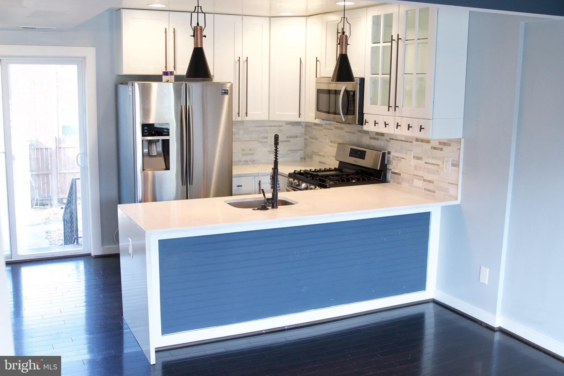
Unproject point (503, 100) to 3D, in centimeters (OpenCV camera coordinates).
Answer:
(157, -62, 371)

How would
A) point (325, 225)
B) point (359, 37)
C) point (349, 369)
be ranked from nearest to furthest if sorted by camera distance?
1. point (349, 369)
2. point (325, 225)
3. point (359, 37)

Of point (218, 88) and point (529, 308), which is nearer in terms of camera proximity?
point (529, 308)

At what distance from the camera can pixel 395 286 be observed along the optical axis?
14.0 ft

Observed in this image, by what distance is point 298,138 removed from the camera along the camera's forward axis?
6344mm

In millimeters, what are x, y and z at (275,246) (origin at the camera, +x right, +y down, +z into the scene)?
(-46, 420, 3744)

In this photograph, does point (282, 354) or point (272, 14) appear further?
point (272, 14)

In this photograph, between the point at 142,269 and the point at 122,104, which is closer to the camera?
the point at 142,269

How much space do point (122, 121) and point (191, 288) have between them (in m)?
2.29

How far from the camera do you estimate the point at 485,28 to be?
3.82m

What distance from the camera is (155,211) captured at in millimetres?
3705

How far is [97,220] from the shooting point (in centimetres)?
545

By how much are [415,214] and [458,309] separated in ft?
2.73

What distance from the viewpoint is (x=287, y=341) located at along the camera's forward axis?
3.66 meters

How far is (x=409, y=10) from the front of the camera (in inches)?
160

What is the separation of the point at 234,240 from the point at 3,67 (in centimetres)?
311

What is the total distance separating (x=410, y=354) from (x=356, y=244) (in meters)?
0.90

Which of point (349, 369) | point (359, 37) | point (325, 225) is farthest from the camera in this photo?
point (359, 37)

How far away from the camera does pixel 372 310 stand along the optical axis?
4195 millimetres

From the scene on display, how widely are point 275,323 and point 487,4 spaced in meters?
2.49

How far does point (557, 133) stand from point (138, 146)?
3.41 meters

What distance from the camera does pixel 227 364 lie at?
3342 millimetres

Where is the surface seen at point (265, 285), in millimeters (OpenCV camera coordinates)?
(-117, 699, 3758)
